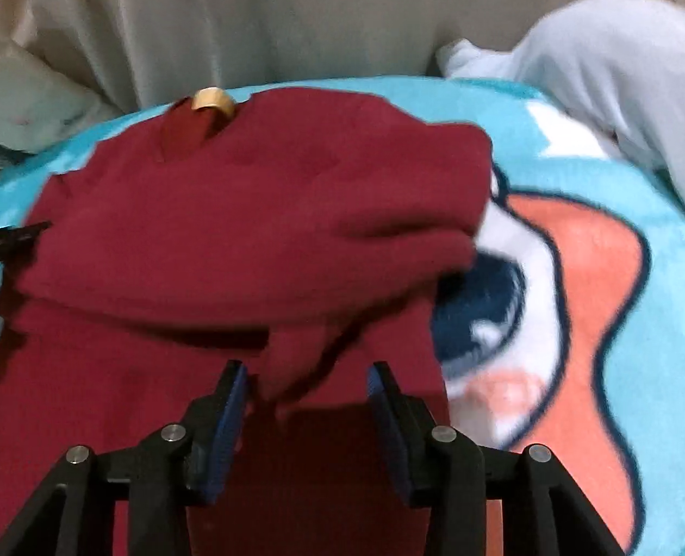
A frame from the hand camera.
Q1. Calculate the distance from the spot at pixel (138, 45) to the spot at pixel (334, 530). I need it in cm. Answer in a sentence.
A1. The estimated distance from the spot at pixel (334, 530) to the spot at pixel (138, 45) is 46 cm.

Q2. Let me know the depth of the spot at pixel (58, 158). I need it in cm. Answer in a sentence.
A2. The estimated depth of the spot at pixel (58, 158) from the camera is 30 cm.

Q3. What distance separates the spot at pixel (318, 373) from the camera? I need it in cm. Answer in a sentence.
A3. In camera coordinates, the spot at pixel (318, 373) has a depth of 14 cm.

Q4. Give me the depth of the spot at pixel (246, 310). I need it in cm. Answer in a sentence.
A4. Along the camera's viewing axis, the spot at pixel (246, 310) is 14 cm out.

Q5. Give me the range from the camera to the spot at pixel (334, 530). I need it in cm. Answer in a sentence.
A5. In camera coordinates, the spot at pixel (334, 530) has a depth of 11 cm.

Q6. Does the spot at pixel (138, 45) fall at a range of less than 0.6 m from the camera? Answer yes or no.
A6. Yes.

